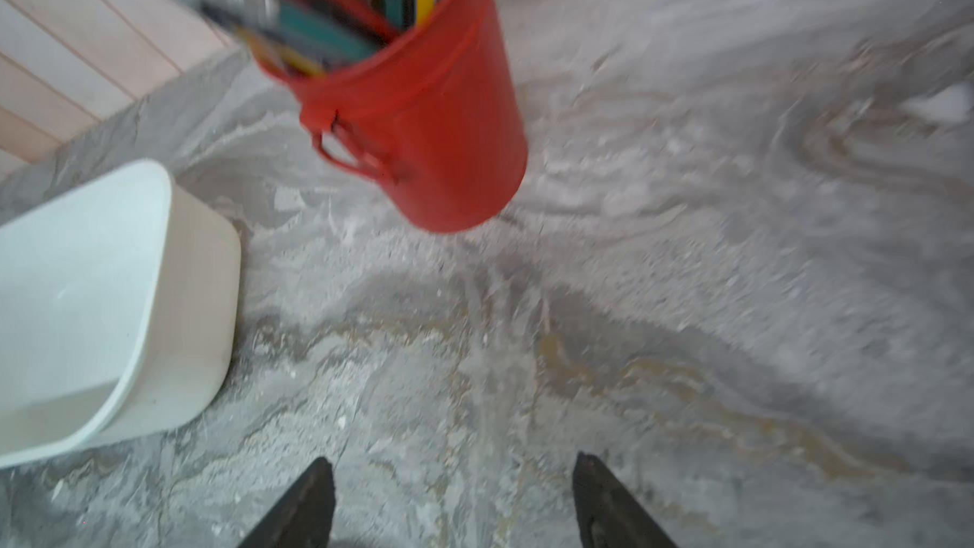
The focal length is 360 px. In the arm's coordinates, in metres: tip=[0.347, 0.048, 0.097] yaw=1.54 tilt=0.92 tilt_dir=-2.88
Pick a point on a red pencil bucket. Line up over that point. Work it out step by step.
Red pencil bucket: at (420, 109)
Going straight down, the gripper lands at: (522, 461)
Gap right in the image ≈ -0.014 m
Gap up in the image ≈ 0.114 m
Image right, in the arm's axes = (cos(yaw), sin(yaw)) = (cos(1.54), sin(1.54)) = (0.031, 1.000)
Image up, in the arm's axes = (-sin(yaw), cos(yaw)) = (-1.000, 0.031)
Move = gap right × image right + gap up × image up = -0.014 × (0.031, 1.000) + 0.114 × (-1.000, 0.031) = (-0.114, -0.010) m
Goal = tip + move = (0.347, 0.048) + (-0.114, -0.010) = (0.233, 0.038) m
Distance to move = √((-0.114)² + (-0.010)²) = 0.114 m
Lined up before moving (within 0.02 m)? 0.114 ≥ 0.02, so no
